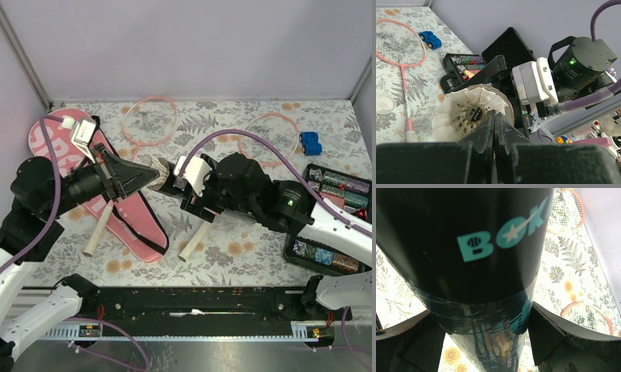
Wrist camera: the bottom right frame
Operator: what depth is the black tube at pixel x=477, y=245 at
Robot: 5.0 centimeters
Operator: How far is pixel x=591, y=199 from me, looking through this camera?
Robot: 60.0 centimeters
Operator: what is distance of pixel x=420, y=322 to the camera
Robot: 8.8 centimeters
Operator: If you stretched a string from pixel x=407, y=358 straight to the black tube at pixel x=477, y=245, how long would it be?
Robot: 6.0 centimeters
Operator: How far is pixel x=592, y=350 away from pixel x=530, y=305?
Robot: 5.0 centimeters
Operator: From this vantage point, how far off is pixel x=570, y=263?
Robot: 57.5 centimeters
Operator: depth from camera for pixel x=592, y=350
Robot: 5.4 centimeters
